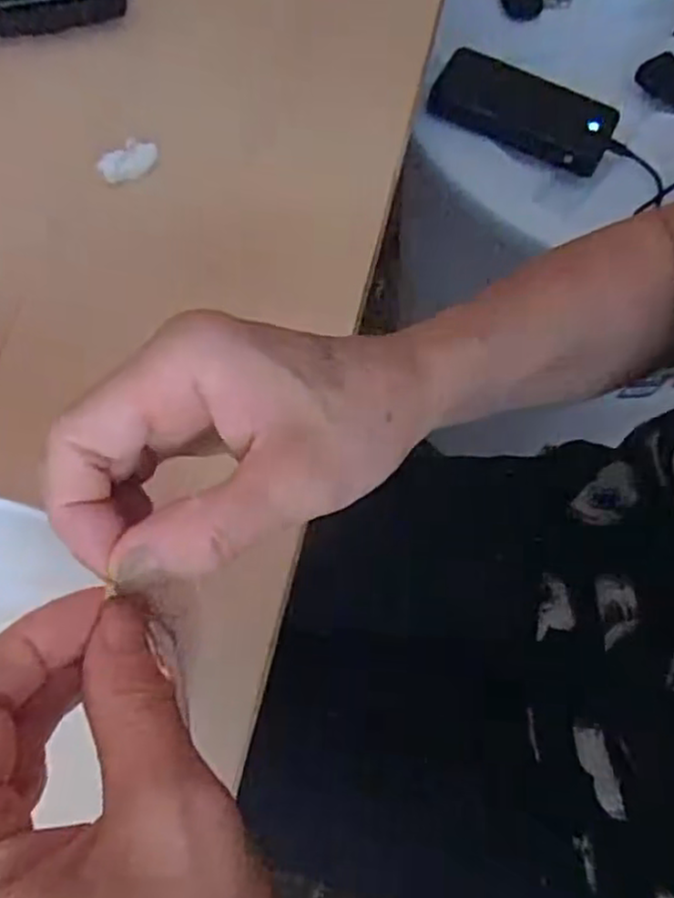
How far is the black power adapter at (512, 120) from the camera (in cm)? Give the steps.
Edges: (437, 77), (608, 147)
Physical size ≈ 16.3 cm
Size in the image = √((608 - 437)² + (147 - 77)²) = 185 px
Focal length ≈ 690 px
Distance = focal length · physical size / size in the image = 690 · 16.3 / 185 = 60.8 cm
